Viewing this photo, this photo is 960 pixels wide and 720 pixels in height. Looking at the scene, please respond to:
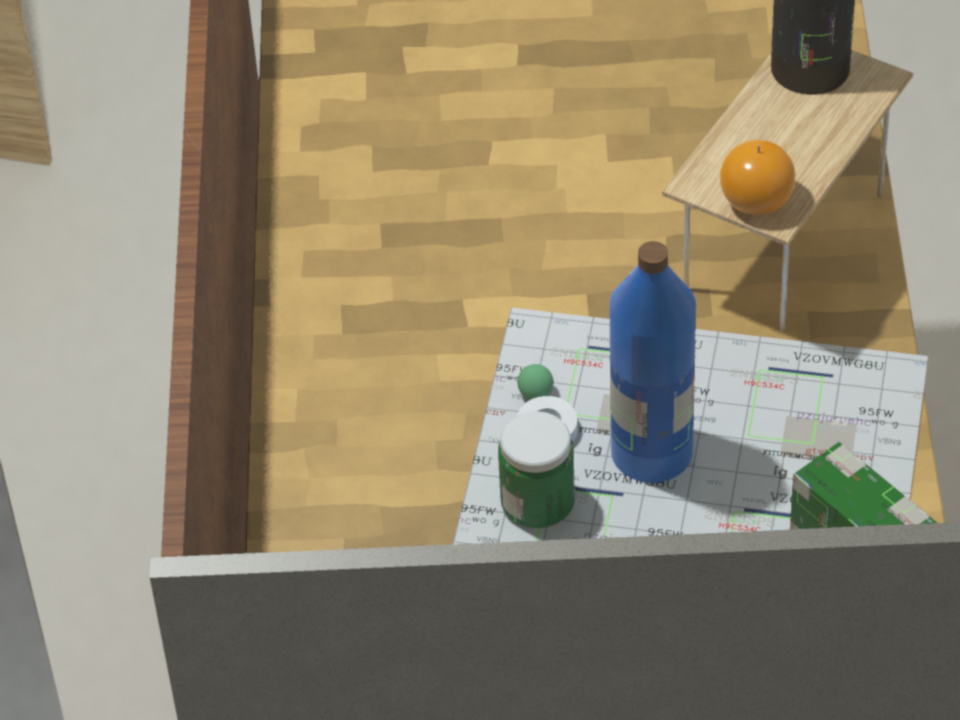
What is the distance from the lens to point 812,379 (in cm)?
336.6

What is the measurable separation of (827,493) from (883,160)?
627 mm

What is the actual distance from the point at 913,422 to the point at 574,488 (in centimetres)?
38.0

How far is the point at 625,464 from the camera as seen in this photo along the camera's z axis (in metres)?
3.274

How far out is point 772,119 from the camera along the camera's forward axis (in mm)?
3384

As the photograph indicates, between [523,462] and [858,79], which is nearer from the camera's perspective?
[523,462]

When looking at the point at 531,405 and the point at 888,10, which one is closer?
the point at 531,405

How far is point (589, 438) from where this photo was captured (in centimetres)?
332.3

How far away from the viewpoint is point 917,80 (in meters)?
4.986

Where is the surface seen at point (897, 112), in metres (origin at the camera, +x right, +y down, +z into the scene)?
(0.667, -0.395, 4.940)

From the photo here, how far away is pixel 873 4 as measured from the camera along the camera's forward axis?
510.8 cm

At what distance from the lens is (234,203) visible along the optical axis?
3.544 meters

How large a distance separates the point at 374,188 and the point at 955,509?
47.98 inches

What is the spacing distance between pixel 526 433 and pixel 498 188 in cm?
47.5

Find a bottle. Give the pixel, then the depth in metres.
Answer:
[652, 369], 3.141 metres

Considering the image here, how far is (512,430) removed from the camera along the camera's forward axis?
319.4 cm

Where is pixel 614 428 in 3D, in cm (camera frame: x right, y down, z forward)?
(14.1, 7.2, 325.3)

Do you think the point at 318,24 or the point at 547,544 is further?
the point at 318,24
